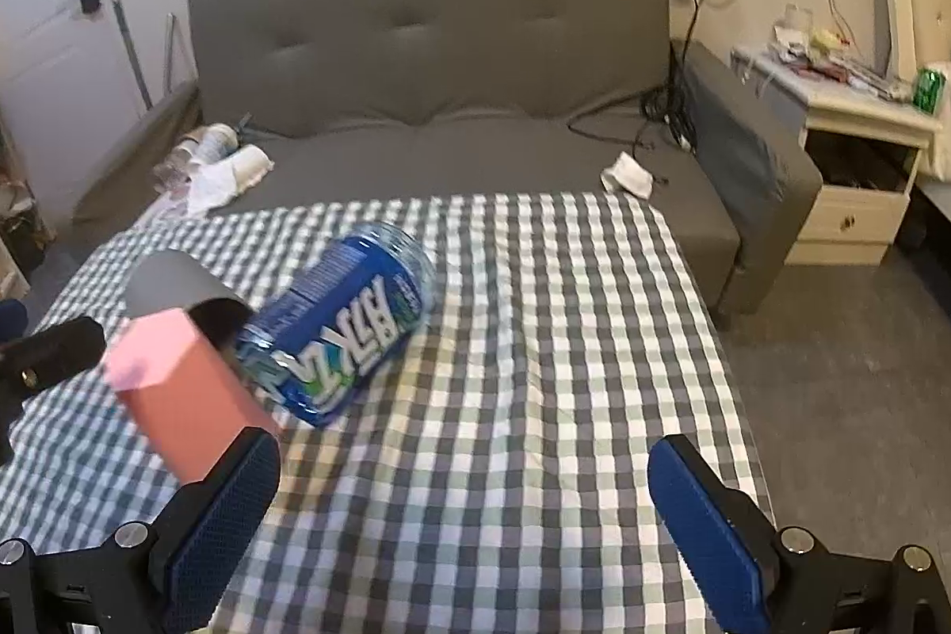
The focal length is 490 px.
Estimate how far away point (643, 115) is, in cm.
99.5
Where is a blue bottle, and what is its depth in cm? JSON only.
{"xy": [349, 311], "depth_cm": 24.0}
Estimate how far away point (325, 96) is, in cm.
104.5
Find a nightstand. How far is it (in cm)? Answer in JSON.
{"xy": [868, 189], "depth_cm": 91.4}
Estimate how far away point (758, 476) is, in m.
0.208
